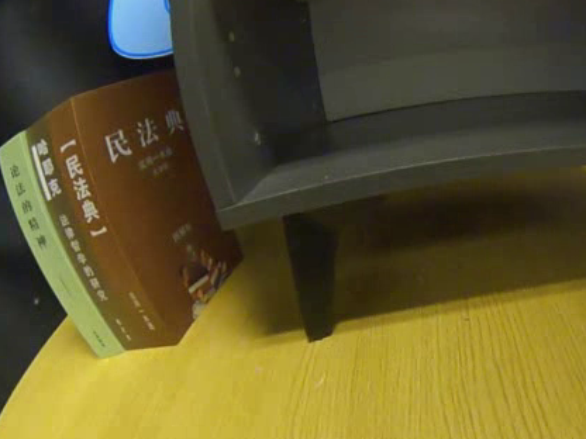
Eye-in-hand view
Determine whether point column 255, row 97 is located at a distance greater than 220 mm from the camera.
Yep.

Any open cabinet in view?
Yep.

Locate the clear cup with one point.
I don't see a clear cup.

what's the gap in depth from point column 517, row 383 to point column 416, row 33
Roughly 271 mm farther from the camera.

